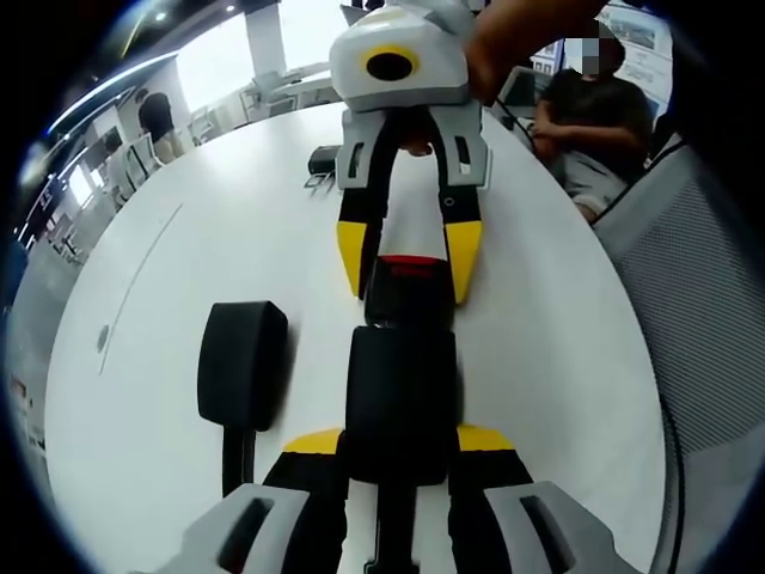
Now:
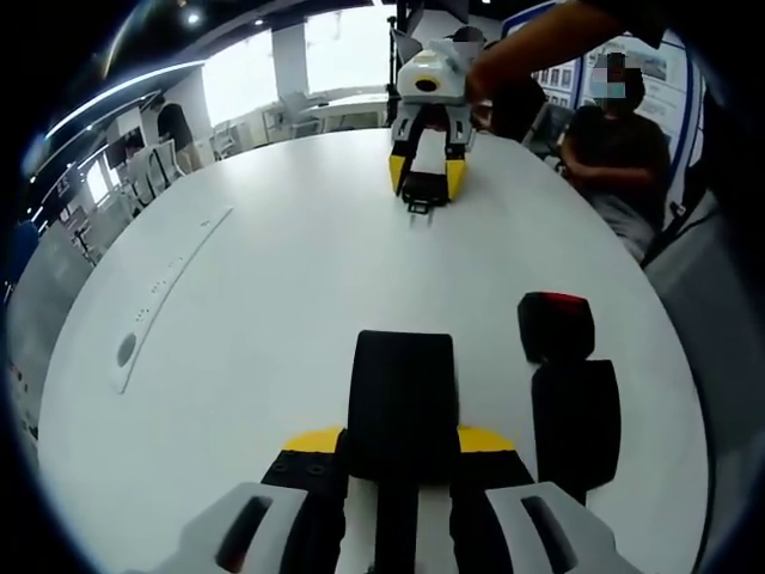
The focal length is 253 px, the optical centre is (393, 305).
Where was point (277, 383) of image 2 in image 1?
[184, 343]
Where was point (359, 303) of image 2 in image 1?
[242, 275]
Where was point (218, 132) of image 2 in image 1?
[196, 118]
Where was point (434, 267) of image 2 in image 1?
[310, 236]
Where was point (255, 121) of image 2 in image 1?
[232, 103]
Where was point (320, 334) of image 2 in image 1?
[213, 303]
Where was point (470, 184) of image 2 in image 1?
hidden
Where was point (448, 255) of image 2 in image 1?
[328, 223]
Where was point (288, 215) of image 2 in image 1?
[218, 204]
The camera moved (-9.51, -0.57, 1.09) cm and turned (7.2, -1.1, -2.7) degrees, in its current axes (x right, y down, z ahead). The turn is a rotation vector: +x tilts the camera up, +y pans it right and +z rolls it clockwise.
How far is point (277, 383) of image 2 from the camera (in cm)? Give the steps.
Match in image 1: (184, 343)
Lens distortion: too large to triangulate
Depth ≈ 13.6 cm
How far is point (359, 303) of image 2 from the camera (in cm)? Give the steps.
Match in image 1: (242, 275)
Lens distortion: too large to triangulate
Depth ≈ 17.3 cm
